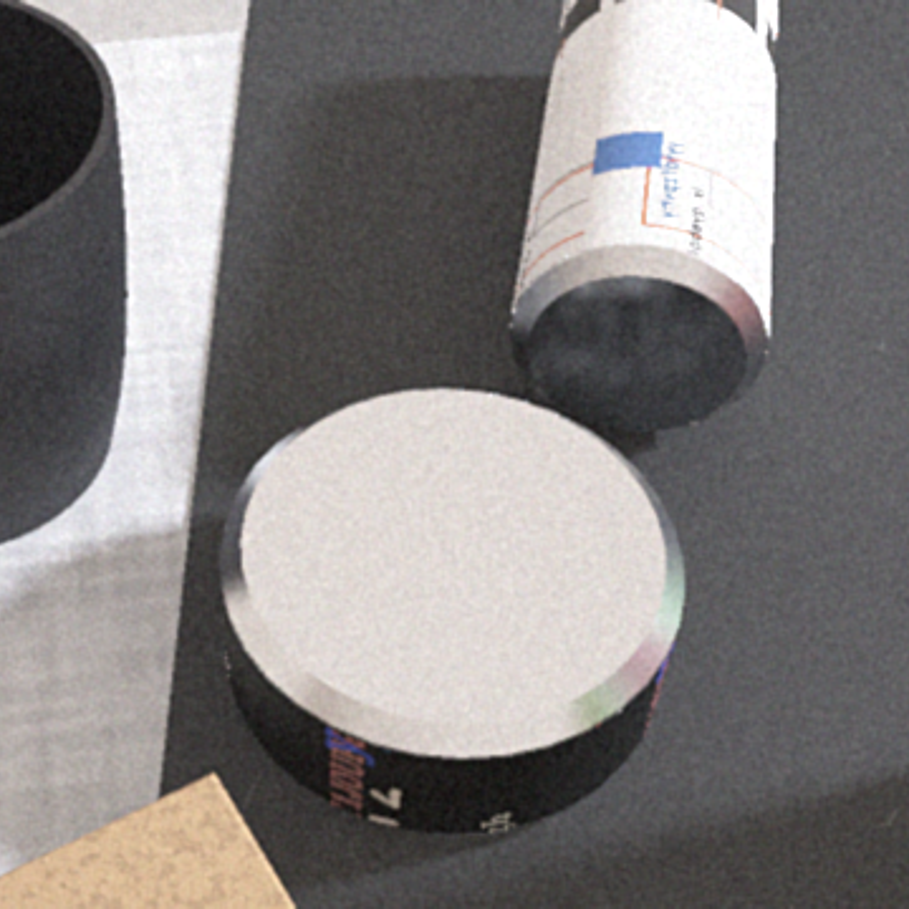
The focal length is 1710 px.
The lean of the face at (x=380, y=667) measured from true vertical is 90°.
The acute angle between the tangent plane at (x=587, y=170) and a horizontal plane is 36°.
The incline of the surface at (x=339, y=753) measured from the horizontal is 90°.
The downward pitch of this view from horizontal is 48°.
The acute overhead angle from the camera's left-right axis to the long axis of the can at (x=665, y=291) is 82°.
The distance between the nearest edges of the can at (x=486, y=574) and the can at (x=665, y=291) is 21 millimeters.
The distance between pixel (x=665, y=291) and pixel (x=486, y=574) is 75 millimeters.
